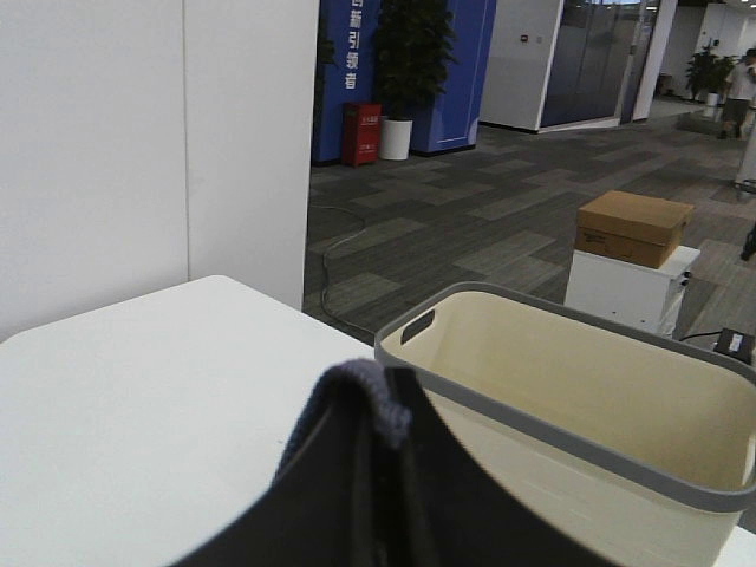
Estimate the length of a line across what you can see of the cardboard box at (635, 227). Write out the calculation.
Real size ≈ 35.1 cm
Opposite edges: (578, 215), (680, 238)
Size in the image = √((680 - 578)² + (238 - 215)²) = 105 px
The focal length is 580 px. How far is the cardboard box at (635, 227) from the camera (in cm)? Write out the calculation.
Depth = focal length · real size / size in the image = 580 · 35.1 / 105 = 193.9 cm
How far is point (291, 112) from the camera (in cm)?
140.5
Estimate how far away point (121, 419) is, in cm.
77.8
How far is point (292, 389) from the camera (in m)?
0.87
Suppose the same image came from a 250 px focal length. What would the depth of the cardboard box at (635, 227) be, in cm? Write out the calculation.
Depth = focal length · real size / size in the image = 250 · 35.1 / 105 = 83.6 cm
